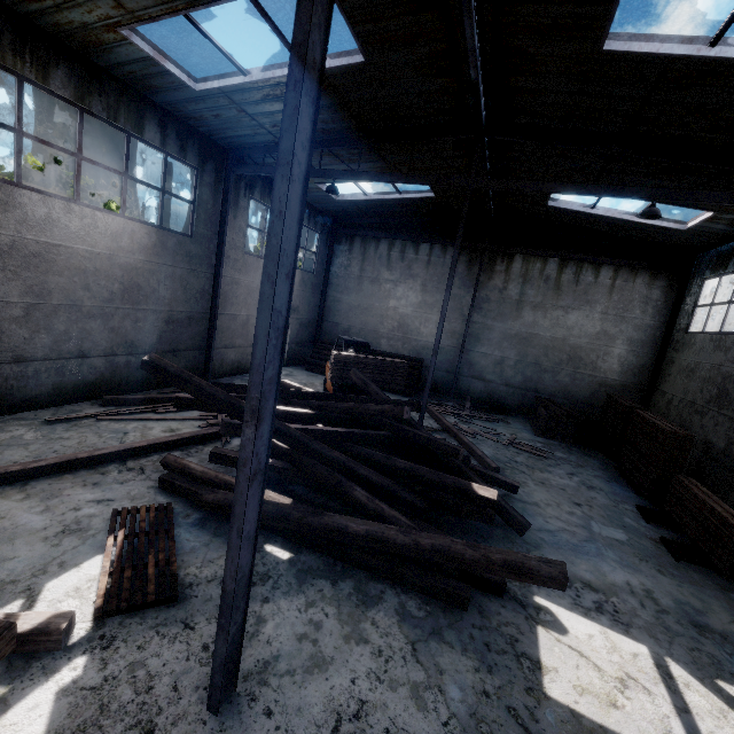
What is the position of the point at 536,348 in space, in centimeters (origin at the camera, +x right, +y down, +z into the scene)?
(777, -87, 1686)

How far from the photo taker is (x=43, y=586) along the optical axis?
13.6 feet

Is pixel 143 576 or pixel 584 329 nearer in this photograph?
pixel 143 576

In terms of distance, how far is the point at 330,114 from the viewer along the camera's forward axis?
373 inches

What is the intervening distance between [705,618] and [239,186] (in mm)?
15796

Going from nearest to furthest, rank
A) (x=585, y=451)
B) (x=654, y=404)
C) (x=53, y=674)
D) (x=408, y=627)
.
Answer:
(x=53, y=674)
(x=408, y=627)
(x=585, y=451)
(x=654, y=404)

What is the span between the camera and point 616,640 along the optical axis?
488 centimetres

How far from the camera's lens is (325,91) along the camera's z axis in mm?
8516

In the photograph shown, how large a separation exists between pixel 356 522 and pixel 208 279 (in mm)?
10378

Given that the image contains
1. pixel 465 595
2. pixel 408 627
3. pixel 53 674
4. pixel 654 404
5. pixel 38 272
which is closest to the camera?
pixel 53 674

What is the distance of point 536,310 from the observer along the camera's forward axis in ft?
54.9

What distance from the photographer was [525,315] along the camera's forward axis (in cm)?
1688

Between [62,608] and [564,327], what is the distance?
1789 centimetres

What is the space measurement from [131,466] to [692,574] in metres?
10.6

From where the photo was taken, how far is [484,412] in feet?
52.7

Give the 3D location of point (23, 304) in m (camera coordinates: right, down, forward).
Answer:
(-7.40, -1.35, 7.90)

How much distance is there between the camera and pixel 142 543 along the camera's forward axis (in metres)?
4.95

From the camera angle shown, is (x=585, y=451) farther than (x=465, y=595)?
Yes

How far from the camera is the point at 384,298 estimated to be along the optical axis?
752 inches

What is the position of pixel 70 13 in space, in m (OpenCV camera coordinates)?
(-5.47, -6.53, 6.78)

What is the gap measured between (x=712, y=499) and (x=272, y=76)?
13108mm

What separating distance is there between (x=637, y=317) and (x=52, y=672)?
19282 millimetres

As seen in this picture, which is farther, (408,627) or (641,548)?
(641,548)
